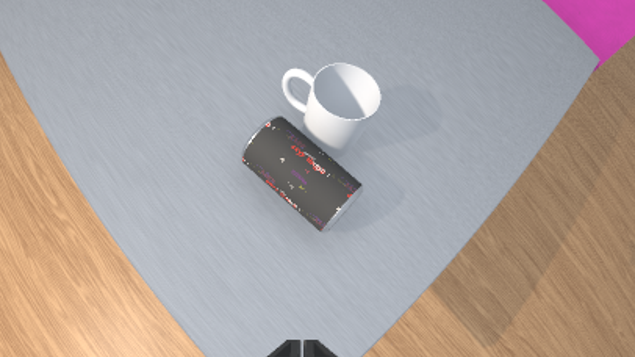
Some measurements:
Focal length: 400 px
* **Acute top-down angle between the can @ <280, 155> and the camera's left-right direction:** 41°
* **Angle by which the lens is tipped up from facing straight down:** 25°
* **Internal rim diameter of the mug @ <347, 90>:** 0.069 meters
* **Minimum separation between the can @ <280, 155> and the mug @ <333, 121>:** 0.008 meters
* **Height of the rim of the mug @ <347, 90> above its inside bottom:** 0.092 meters
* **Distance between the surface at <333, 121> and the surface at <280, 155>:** 0.063 meters
